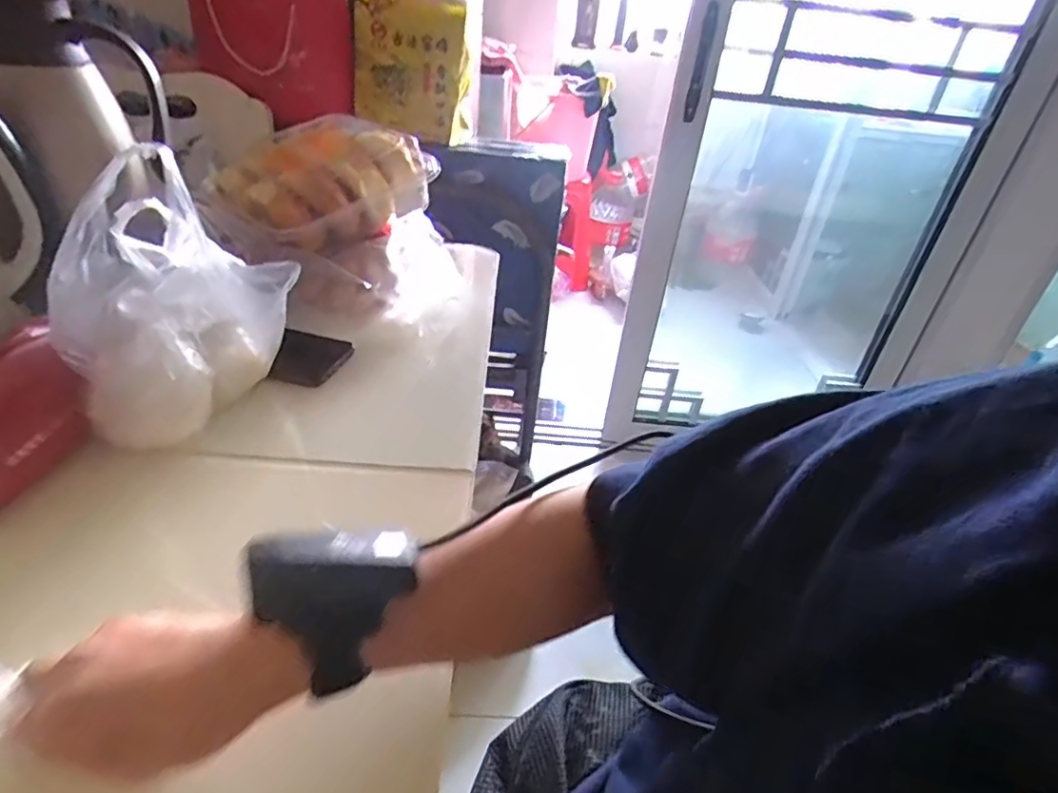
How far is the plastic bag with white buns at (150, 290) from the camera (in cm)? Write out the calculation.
Endpoints: (79, 204), (266, 377)
Real size ≈ 18.5 cm
Apparent size = √((266 - 79)² + (377 - 204)²) = 255 px
Focal length ≈ 590 px
Distance = focal length × real size / apparent size = 590 × 18.5 / 255 = 42.8 cm
